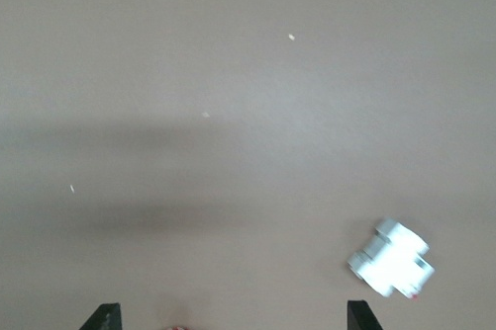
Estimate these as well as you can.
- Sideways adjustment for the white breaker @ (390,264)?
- Right 15.8 cm
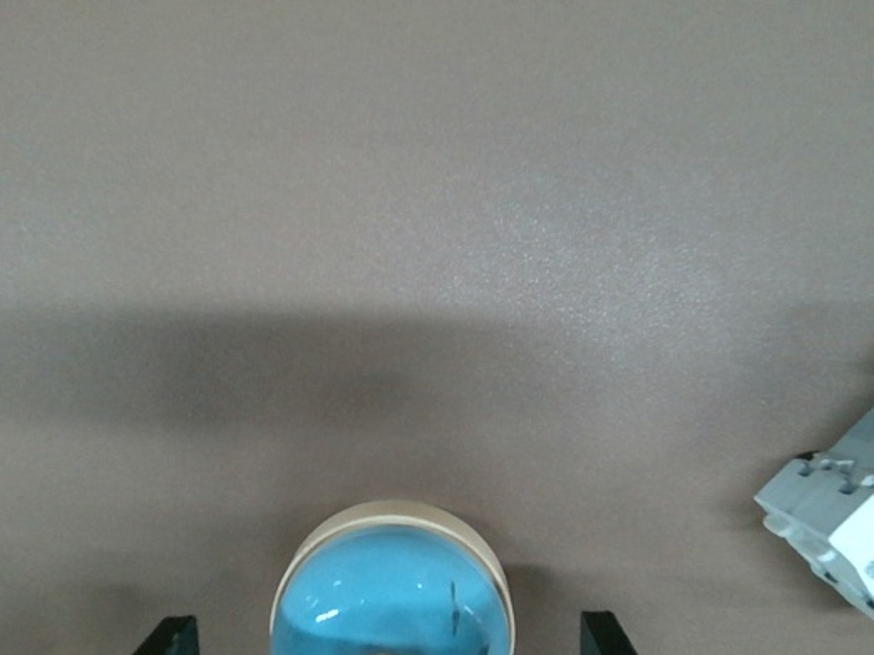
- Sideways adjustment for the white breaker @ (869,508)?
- Right 10.4 cm
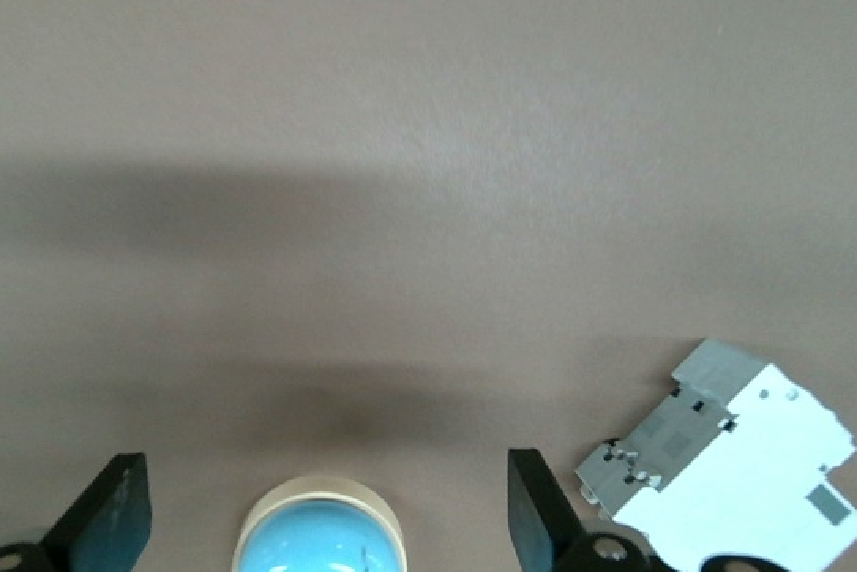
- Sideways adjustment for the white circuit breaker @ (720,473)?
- Right 12.6 cm
